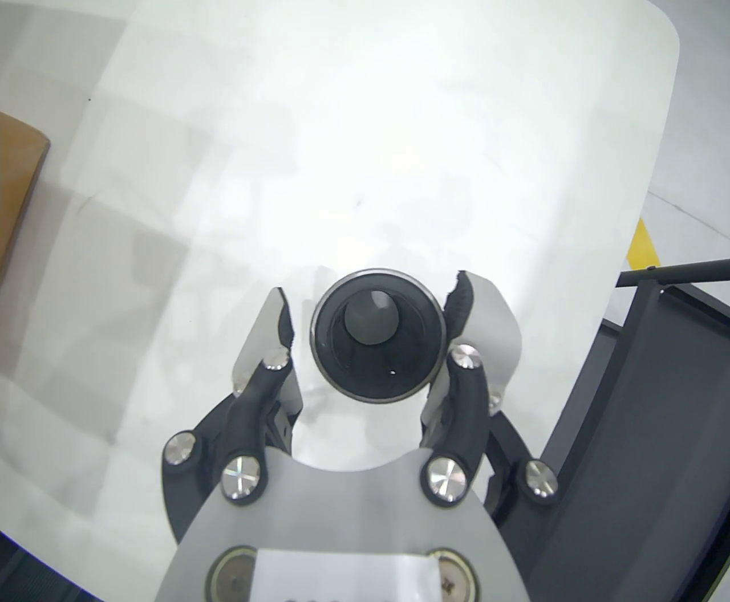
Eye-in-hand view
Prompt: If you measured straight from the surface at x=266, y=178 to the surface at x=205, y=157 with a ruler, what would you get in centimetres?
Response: 4.4

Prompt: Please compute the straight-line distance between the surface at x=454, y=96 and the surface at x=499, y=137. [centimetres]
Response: 3.8

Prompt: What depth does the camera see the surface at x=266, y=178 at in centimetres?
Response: 17.0

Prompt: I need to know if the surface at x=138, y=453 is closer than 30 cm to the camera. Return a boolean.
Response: true

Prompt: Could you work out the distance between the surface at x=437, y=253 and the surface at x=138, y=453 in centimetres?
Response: 24.2

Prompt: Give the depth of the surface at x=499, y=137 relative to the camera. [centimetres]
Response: 16.3

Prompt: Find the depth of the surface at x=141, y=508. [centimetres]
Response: 18.0

